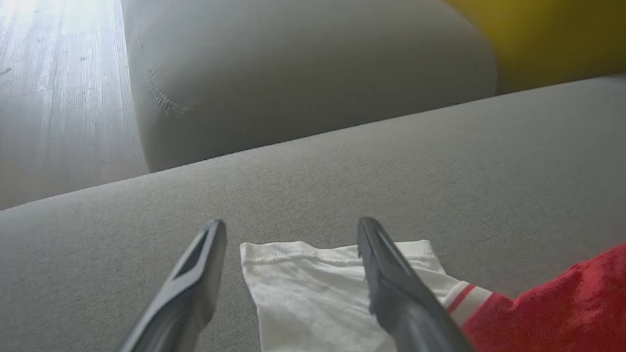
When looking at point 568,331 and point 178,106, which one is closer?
point 568,331

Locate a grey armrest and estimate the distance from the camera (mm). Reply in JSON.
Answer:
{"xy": [296, 41], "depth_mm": 467}

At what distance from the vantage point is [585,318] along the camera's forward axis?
0.218 meters

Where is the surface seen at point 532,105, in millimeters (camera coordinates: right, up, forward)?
(255, 82, 403)

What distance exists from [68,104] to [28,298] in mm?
869

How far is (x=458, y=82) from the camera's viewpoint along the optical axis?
562 mm

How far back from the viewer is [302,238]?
25.1cm

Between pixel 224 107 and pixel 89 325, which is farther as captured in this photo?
pixel 224 107

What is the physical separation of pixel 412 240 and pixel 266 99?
0.897 feet

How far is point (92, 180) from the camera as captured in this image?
0.724 meters

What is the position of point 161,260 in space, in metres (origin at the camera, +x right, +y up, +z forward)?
(-0.109, -0.061, 0.231)

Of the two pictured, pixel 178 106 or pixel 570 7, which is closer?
pixel 178 106

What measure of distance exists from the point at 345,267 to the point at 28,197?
2.575 feet

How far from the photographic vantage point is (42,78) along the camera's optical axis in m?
0.926

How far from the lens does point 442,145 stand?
336 millimetres

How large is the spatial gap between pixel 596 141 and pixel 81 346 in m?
0.488

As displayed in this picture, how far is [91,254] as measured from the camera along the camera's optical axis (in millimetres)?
232

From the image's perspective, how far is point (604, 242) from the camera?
0.270m
